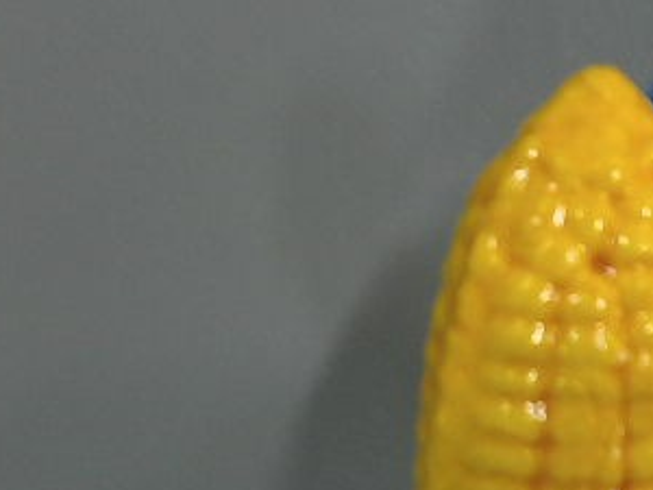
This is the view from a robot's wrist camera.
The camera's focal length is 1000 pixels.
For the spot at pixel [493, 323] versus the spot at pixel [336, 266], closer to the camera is the spot at pixel [493, 323].
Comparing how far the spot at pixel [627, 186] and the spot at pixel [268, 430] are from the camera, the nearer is the spot at pixel [627, 186].
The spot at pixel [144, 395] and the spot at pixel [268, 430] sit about 0.03 m from each other.
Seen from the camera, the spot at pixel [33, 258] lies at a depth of 0.23 m.
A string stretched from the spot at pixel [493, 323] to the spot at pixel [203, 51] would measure 0.11 m.
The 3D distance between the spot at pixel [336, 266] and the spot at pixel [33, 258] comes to 0.07 m.
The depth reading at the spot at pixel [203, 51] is 0.21 m.
